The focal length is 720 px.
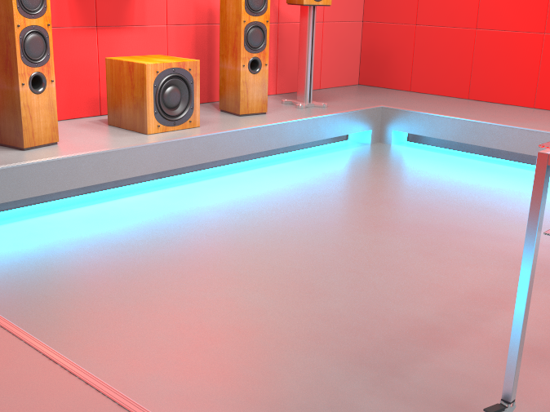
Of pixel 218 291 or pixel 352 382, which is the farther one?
pixel 218 291

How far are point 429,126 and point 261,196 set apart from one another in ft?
5.20

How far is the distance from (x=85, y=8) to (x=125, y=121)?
700 millimetres

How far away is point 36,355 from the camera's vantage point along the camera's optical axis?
149 cm

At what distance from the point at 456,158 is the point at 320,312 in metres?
2.55

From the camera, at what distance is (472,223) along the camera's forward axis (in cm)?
329

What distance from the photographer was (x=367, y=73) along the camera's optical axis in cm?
590

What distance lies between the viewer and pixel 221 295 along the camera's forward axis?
7.96ft

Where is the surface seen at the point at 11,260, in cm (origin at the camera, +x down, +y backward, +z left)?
(20, -267, 98)

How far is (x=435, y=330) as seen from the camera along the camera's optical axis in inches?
87.6

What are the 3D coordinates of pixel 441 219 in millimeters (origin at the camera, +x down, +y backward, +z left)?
(64, -3321, -762)

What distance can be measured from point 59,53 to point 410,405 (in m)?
2.93

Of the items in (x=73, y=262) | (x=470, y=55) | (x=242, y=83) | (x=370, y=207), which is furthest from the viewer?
(x=470, y=55)

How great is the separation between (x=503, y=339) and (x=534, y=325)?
0.57ft

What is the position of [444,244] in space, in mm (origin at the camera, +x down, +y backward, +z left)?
(159, -2997, -701)

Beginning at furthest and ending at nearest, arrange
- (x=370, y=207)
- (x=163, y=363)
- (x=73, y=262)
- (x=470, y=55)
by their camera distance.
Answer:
1. (x=470, y=55)
2. (x=370, y=207)
3. (x=73, y=262)
4. (x=163, y=363)

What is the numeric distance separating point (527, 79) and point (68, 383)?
4.38m

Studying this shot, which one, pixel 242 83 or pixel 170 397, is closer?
pixel 170 397

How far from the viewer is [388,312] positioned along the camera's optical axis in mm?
2341

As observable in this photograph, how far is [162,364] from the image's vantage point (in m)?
1.97

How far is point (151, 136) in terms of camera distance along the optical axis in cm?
369

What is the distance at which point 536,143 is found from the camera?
423 cm

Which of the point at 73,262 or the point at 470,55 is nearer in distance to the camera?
the point at 73,262
